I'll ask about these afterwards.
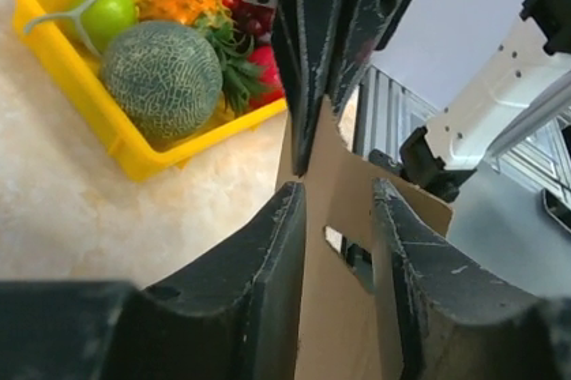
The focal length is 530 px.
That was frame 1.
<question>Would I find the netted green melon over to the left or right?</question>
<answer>left</answer>
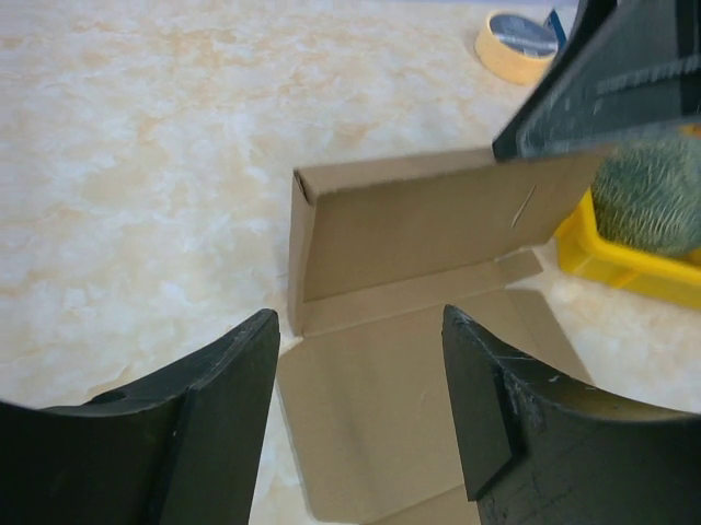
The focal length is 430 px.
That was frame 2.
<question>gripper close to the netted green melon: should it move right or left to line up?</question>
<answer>right</answer>
